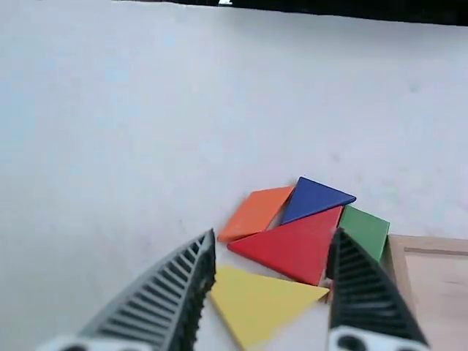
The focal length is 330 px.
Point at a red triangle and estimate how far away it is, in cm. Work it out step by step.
Position in the image: (293, 248)
Edges: (284, 224), (303, 282)
Apparent size = √((303 - 284)² + (282 - 224)²) = 61 px
True size ≈ 3.9 cm
Distance = focal length · true size / apparent size = 330 · 3.9 / 61 = 21.1 cm
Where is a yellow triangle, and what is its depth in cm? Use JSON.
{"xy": [256, 303], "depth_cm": 21.2}
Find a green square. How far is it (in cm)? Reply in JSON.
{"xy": [366, 228], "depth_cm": 22.7}
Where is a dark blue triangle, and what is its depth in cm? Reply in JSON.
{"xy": [312, 197], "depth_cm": 23.9}
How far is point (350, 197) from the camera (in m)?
0.24
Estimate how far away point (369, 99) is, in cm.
29.8
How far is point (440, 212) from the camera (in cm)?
24.4
